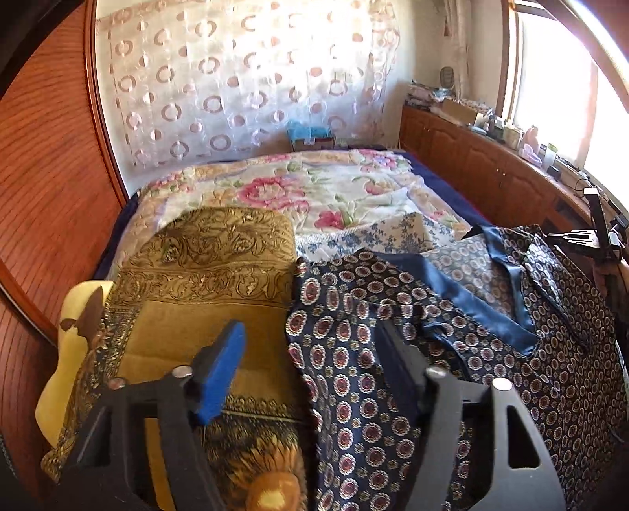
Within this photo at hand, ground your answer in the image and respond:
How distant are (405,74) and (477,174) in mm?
1092

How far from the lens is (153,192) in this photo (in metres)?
0.87

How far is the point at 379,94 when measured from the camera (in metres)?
1.57

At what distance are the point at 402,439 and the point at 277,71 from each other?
1.95 m

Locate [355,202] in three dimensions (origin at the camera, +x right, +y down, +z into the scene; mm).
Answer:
(168, -222, 843)

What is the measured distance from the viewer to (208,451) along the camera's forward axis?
0.08 m

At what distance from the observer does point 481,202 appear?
4.124 feet

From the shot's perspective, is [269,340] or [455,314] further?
[455,314]

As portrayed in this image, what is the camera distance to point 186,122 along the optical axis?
54.35 inches

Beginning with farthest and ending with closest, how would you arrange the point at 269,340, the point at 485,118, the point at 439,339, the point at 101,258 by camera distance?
the point at 485,118, the point at 101,258, the point at 439,339, the point at 269,340

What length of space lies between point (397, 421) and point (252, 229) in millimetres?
193

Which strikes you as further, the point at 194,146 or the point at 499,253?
the point at 194,146

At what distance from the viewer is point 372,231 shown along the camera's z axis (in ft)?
2.10

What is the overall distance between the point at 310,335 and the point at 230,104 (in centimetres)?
182.6

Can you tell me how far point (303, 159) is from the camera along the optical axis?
43.81 inches

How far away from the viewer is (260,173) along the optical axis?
1.01 m

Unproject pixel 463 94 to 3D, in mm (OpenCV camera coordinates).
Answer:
(1258, -1386, 1296)

